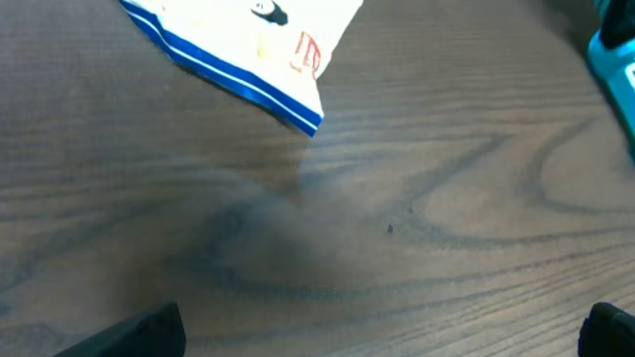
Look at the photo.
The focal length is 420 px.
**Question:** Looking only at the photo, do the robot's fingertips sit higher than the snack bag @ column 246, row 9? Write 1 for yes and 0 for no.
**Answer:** 0

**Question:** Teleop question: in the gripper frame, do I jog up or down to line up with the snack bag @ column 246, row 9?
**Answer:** up

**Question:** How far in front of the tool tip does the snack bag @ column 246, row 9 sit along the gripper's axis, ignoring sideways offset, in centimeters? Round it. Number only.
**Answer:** 15

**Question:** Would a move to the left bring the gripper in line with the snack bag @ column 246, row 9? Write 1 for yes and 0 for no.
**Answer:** 1

